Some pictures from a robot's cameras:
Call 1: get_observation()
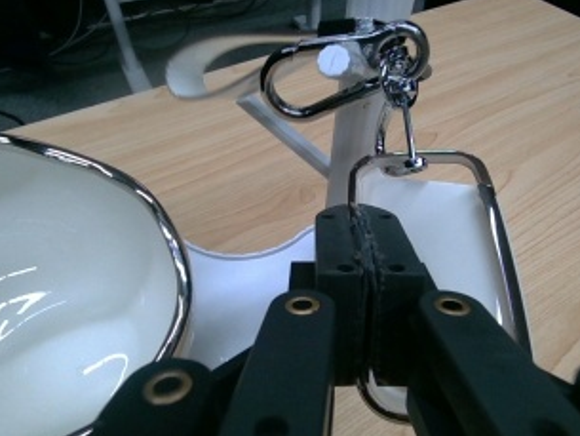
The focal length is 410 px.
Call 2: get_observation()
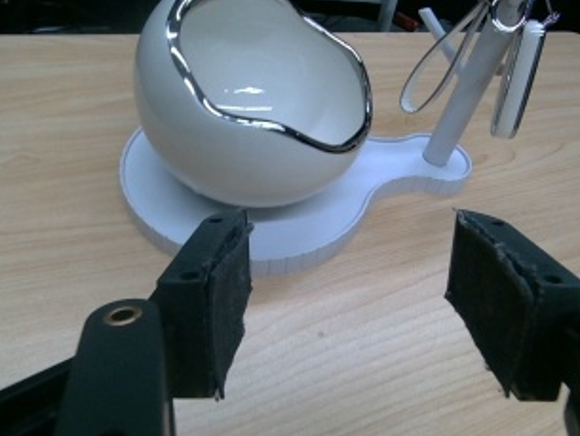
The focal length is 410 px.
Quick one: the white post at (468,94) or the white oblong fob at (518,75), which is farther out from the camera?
The white post
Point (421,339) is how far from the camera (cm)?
~22.7 cm
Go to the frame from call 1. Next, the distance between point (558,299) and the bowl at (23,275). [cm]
~27.8 cm
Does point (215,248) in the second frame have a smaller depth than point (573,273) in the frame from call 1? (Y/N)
Y
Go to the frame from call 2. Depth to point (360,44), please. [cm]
~46.8 cm
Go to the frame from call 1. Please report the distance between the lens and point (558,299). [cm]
~23.0 cm
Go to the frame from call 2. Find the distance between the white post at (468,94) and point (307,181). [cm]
~13.7 cm
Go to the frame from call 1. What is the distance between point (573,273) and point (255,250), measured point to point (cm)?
~19.5 cm
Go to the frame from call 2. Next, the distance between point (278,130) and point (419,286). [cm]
~13.3 cm
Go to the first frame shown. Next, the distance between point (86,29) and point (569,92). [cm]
~177.0 cm
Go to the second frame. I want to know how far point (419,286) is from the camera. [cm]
~25.1 cm
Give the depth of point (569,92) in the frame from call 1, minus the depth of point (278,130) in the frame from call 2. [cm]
17.1 cm
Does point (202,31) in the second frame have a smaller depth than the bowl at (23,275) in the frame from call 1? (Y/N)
N
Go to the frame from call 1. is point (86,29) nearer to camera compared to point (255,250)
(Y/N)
N
